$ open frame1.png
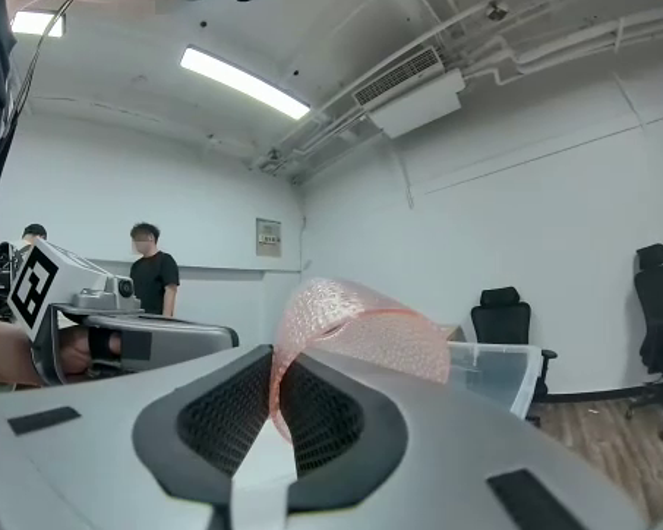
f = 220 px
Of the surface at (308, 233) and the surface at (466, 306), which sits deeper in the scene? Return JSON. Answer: {"estimate": "surface at (308, 233)"}
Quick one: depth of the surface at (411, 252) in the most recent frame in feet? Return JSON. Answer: {"estimate_ft": 8.4}
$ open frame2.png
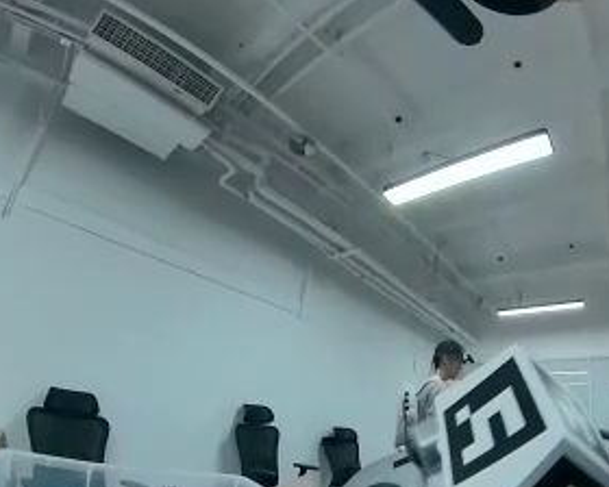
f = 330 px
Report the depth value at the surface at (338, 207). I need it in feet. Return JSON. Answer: {"estimate_ft": 12.6}
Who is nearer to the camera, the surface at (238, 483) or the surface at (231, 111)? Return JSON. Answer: {"estimate": "surface at (238, 483)"}
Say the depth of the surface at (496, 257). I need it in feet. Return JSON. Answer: {"estimate_ft": 15.5}
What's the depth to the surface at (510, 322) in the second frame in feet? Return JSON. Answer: {"estimate_ft": 16.9}
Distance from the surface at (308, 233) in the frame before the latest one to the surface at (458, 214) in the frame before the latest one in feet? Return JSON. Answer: {"estimate_ft": 7.3}
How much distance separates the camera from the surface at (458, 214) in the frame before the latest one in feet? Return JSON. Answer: {"estimate_ft": 7.4}
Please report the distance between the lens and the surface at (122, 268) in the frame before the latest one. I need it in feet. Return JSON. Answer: {"estimate_ft": 5.7}
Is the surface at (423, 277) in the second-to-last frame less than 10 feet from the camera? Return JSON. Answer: {"estimate": true}
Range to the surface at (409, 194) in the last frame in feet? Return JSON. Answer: {"estimate_ft": 8.1}
